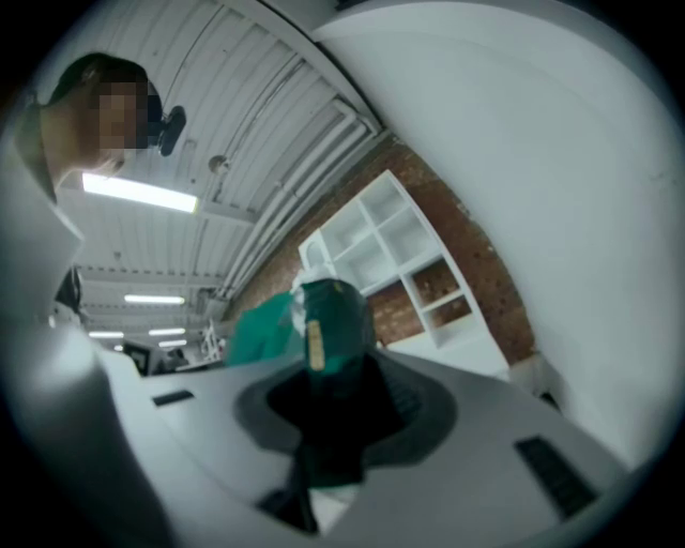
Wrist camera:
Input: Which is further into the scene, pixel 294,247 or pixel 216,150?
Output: pixel 294,247
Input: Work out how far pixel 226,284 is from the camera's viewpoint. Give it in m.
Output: about 2.59 m
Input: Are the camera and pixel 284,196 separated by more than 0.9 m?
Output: yes
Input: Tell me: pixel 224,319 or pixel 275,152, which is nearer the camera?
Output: pixel 275,152
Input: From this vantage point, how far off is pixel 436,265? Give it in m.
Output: about 1.06 m
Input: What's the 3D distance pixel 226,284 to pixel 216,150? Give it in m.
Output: about 2.26 m
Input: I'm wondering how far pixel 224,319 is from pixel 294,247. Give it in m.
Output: about 3.80 m
